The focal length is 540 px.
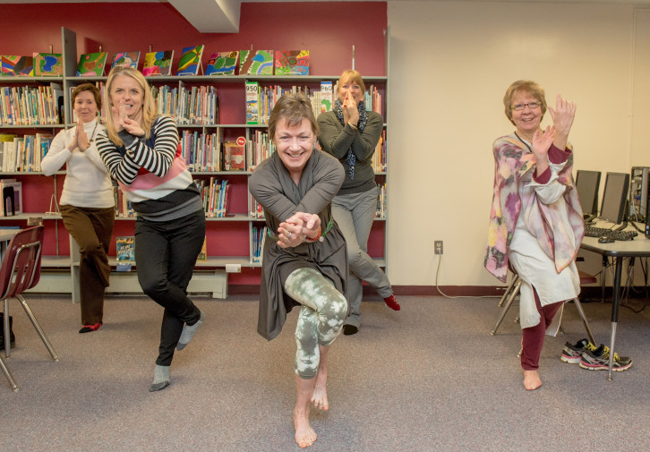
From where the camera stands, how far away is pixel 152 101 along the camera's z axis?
272 centimetres

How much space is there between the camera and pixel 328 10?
4.73 meters

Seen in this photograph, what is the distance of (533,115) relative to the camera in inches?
113

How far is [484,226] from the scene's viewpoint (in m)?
4.86

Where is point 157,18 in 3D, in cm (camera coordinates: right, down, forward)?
(-148, -183, 482)

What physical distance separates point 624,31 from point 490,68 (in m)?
1.19

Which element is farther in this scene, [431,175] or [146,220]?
[431,175]

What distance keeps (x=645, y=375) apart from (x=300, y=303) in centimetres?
204

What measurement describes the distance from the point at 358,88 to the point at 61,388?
7.96ft

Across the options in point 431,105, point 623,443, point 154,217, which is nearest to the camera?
point 623,443

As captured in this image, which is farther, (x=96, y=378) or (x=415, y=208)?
(x=415, y=208)

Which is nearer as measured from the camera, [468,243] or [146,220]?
[146,220]

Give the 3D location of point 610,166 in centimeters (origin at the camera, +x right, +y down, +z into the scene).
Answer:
(251, -52, 480)

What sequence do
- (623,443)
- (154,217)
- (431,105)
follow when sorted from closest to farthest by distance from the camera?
(623,443), (154,217), (431,105)

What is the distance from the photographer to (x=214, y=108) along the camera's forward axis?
4.65 m

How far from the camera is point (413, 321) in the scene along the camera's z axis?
398 cm

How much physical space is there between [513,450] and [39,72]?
4607 millimetres

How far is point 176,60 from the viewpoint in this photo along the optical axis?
15.8ft

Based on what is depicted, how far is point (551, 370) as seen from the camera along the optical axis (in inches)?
117

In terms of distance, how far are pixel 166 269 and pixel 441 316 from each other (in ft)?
7.41

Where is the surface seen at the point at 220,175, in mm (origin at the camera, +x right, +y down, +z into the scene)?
(-938, -450, 4902)

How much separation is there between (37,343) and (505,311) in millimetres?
3000

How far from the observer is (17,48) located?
16.1 feet
